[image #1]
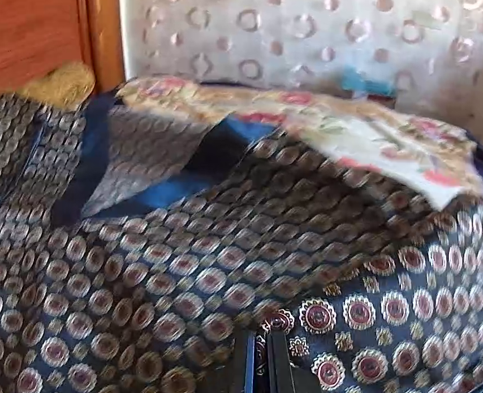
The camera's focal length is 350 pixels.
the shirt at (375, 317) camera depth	13 cm.
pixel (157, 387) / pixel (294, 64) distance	192 cm.
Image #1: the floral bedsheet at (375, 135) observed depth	97 cm.
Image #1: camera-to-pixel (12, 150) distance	29 cm.
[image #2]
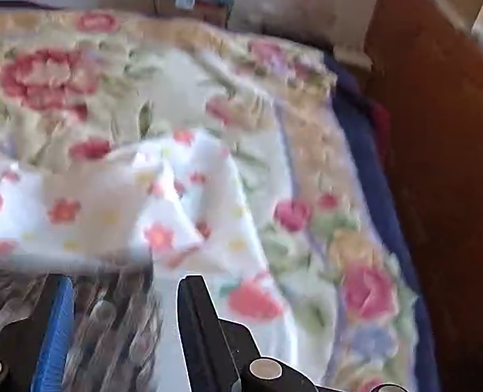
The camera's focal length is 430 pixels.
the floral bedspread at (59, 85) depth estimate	78 cm.
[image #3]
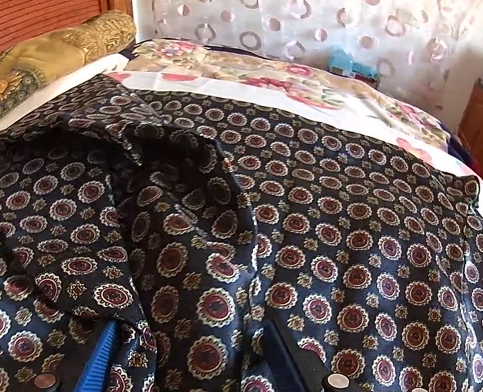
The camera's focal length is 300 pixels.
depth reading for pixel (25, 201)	13 cm.
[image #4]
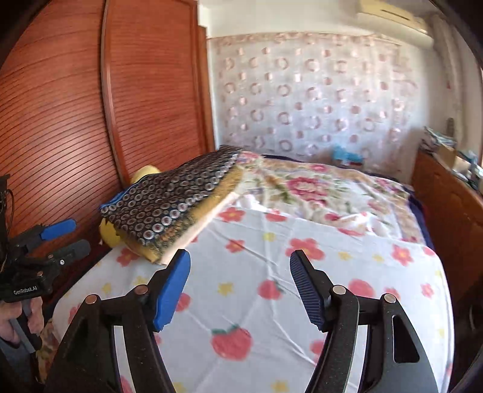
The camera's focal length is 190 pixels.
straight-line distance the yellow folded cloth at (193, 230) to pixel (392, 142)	191 cm.
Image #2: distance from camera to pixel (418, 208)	139 cm.
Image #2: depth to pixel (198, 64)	97 cm.
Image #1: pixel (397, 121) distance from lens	109 cm.
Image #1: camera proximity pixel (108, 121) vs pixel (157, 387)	Pixel (157, 387).
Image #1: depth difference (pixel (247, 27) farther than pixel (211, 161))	154 cm.
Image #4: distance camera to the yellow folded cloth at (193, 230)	36 cm.
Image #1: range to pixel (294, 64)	183 cm.
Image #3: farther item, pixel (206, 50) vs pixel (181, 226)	Pixel (206, 50).
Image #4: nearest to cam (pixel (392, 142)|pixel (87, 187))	Pixel (87, 187).
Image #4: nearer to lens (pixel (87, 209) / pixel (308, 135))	Pixel (87, 209).
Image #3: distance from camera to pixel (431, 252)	14 cm.
